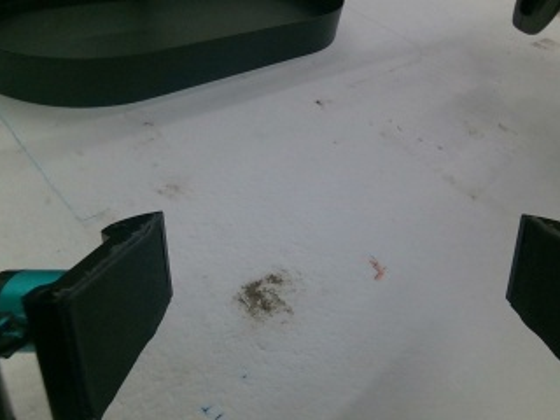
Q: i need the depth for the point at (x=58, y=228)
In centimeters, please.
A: 16.8
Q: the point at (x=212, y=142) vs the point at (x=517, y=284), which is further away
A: point at (x=212, y=142)
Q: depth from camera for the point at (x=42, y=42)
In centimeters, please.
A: 26.0
